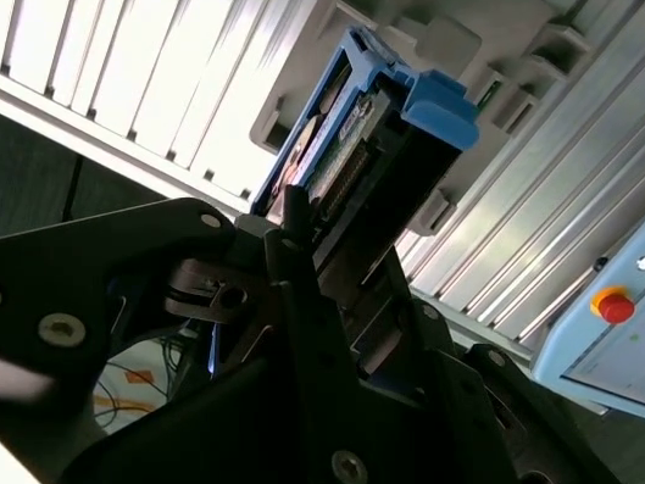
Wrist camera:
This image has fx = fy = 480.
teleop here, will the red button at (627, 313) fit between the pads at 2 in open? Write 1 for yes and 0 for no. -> 1
